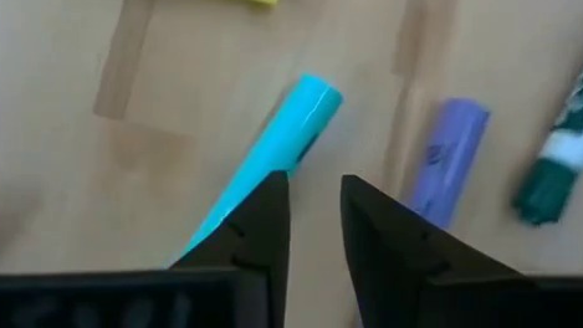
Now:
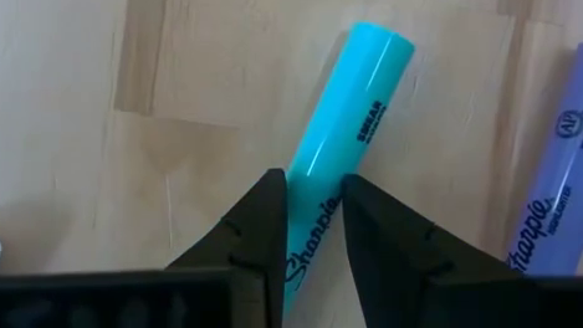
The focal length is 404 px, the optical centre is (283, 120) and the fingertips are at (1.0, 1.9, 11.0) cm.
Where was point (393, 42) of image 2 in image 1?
[328, 92]
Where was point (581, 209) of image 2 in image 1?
[439, 217]
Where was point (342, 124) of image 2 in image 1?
[285, 148]
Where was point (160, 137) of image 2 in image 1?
[128, 139]
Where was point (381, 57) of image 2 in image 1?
[318, 101]
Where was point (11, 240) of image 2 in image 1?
out of view
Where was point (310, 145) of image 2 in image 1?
[257, 162]
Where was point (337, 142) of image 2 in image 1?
[280, 161]
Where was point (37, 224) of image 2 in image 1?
[9, 202]
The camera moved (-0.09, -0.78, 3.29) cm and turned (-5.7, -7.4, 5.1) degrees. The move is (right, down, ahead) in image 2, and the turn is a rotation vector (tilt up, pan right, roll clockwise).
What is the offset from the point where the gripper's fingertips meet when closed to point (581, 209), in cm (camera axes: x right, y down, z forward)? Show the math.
Match in image 1: (439, 217)
Lens distortion: small
Corrected for the turn = (439, 217) rotated by (5.7, 7.4, -5.1) degrees = (506, 163)
Disparity in x = 506 - 581 = -75 px
Pixels from centre = 506 - 283 = 223 px
Depth = (focal length × move right - pixels from centre × move ahead) / disparity = (404 × (-0.09) - 223 × 3.29) / (-75) = (-36.36 - 733.67) / (-75) = -770.03 / (-75) = 10.3 cm
Right of the camera = (x - centre x) × depth / focal length = (581 - 283) × 10.3 / 404 = 7.6 cm
Down from the camera = (y - centre y) × depth / focal length = (209 - 120) × 10.3 / 404 = 2.3 cm
From the fingertips = (right, down, depth) - fingertips = (7.6, 2.3, 10.3) - (1.0, 1.9, 11.0) = (6.6, 0.4, -0.7) cm
Between the fingers? no
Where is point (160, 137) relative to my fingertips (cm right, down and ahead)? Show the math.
Match in image 1: (128, 139)
Lens distortion: small
Corrected for the turn = (128, 139) rotated by (5.7, 7.4, -5.1) degrees = (186, 110)
Disparity in y = 110 - 137 = -27 px
Pixels from centre = 110 - 120 = -10 px
Depth = (focal length × move down - pixels from centre × move ahead) / disparity = (404 × (-0.78) - (-10) × 3.29) / (-27) = (-315.12 - (-32.9)) / (-27) = -282.22 / (-27) = 10.5 cm
Right of the camera = (x - centre x) × depth / focal length = (160 - 283) × 10.5 / 404 = -3.2 cm
Down from the camera = (y - centre y) × depth / focal length = (137 - 120) × 10.5 / 404 = 0.4 cm
From the fingertips = (right, down, depth) - fingertips = (-3.2, 0.4, 10.5) - (1.0, 1.9, 11.0) = (-4.2, -1.5, -0.5) cm
Between the fingers? maybe
